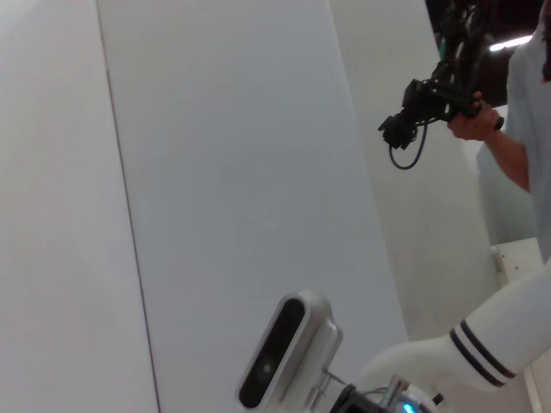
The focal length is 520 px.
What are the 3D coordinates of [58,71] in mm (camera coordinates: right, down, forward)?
(-306, -199, 764)

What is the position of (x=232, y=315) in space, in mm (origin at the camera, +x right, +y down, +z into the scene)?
(-60, 167, 826)

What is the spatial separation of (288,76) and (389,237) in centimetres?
116.8

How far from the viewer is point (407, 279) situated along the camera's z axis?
6.185 feet

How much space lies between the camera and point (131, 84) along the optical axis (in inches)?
35.76

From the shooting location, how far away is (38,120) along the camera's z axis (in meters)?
0.689

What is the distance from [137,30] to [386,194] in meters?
1.232

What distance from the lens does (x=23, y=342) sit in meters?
0.567

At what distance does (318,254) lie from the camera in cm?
81.7

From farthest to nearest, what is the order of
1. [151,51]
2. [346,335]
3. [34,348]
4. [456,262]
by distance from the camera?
[456,262] > [151,51] > [346,335] > [34,348]

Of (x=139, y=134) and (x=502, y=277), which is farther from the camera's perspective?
(x=502, y=277)

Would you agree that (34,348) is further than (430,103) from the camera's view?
No

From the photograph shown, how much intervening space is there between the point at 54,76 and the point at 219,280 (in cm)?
38.8

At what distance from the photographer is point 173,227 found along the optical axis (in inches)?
33.99

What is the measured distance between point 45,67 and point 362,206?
1.644 feet

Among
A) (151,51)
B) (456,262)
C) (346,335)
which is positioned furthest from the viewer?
(456,262)

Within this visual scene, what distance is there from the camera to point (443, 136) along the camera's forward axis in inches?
75.61

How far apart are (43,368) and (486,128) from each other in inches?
34.81

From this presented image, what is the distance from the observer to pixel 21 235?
0.603m

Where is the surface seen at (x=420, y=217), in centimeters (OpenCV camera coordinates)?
(54.4, 2.9, 190.3)

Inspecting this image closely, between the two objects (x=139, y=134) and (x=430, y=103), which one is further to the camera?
(x=430, y=103)

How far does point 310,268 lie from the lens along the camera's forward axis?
2.675 feet

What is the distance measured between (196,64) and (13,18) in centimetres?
29.4
